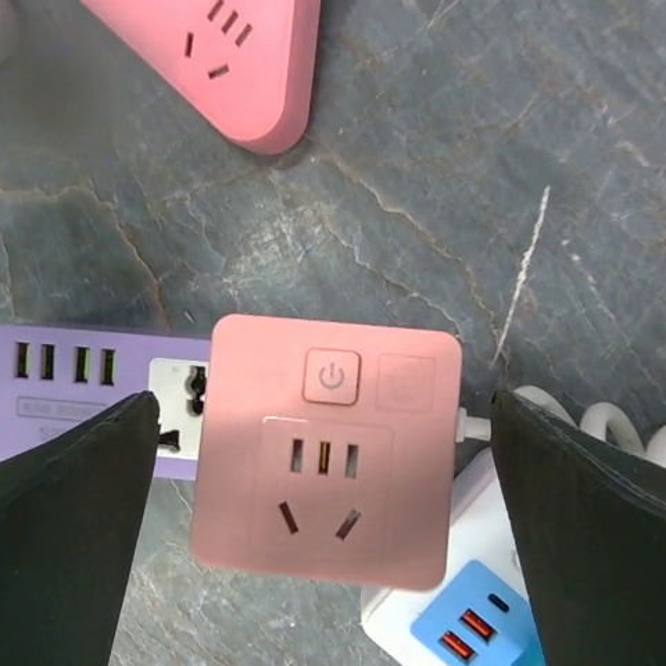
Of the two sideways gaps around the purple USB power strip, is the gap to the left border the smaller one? yes
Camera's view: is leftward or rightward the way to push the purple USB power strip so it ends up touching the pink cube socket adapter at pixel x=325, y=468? rightward
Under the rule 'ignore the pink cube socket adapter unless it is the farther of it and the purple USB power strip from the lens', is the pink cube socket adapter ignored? yes
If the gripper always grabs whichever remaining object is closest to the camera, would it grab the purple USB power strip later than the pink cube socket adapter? yes
